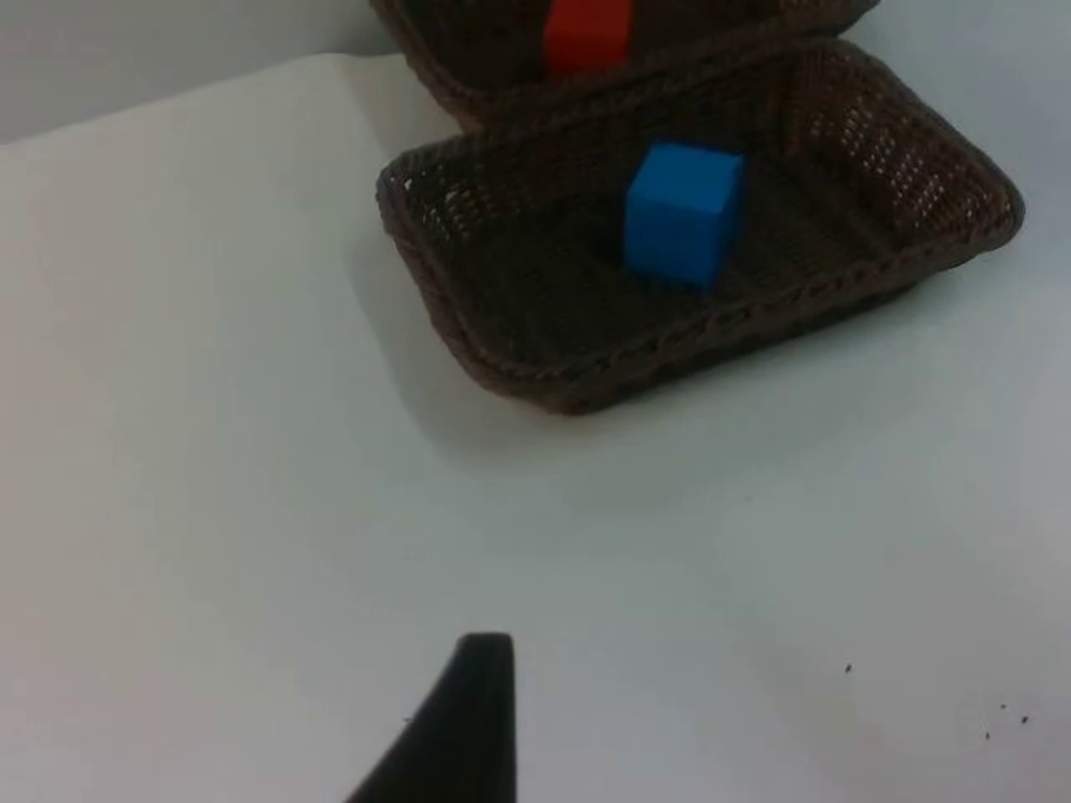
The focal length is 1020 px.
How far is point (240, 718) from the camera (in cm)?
42.0
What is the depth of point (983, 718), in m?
0.405
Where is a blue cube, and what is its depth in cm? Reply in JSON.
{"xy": [681, 208], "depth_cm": 51.5}
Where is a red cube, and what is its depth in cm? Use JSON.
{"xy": [586, 37], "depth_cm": 61.4}
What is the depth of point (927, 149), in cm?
54.7
